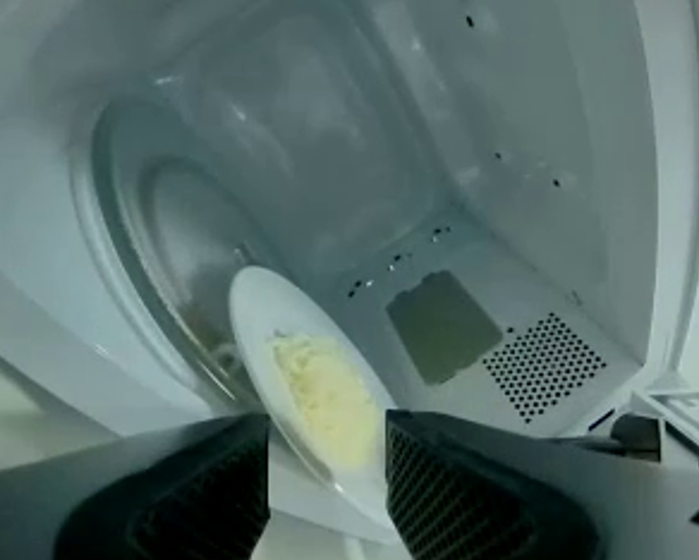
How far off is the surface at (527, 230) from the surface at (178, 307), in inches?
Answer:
10.0 in
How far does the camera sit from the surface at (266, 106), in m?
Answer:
0.288 m
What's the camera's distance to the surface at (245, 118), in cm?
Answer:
28.9 cm
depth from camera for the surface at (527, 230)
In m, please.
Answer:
0.270 m
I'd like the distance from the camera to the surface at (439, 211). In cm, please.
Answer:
37.9 cm
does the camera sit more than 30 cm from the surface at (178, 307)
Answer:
no
